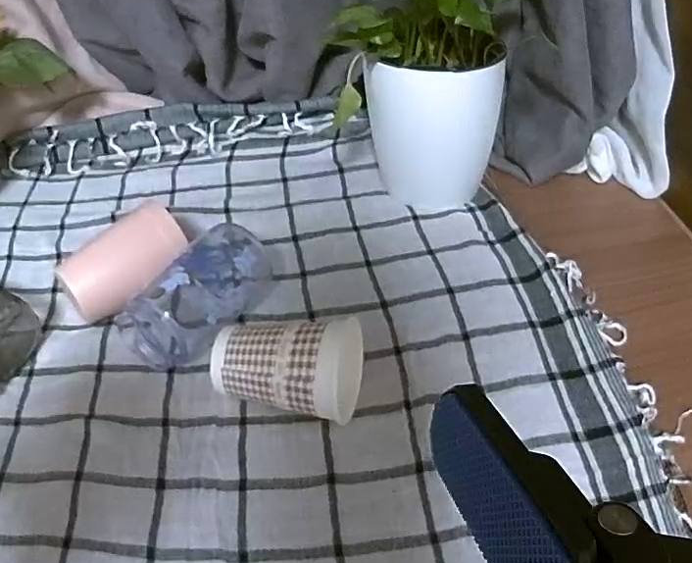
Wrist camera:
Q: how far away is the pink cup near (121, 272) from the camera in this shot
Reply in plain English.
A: In this image, the depth of the pink cup near (121, 272) is roughly 18.4 inches.
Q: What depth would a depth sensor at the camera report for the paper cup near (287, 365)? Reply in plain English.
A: From where the picture was taken, the paper cup near (287, 365) is about 15.2 inches away.
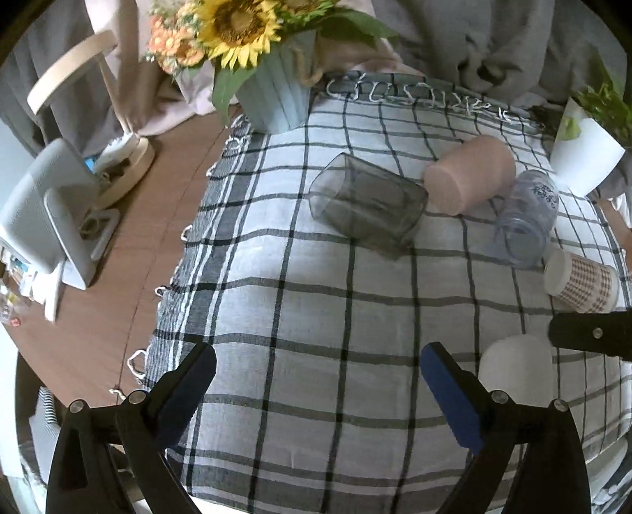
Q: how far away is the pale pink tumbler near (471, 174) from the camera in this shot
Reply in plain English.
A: In this image, the depth of the pale pink tumbler near (471, 174) is roughly 8.3 inches.
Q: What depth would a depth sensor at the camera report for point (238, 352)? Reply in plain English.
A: From where the picture was taken, point (238, 352) is about 7.8 inches away.
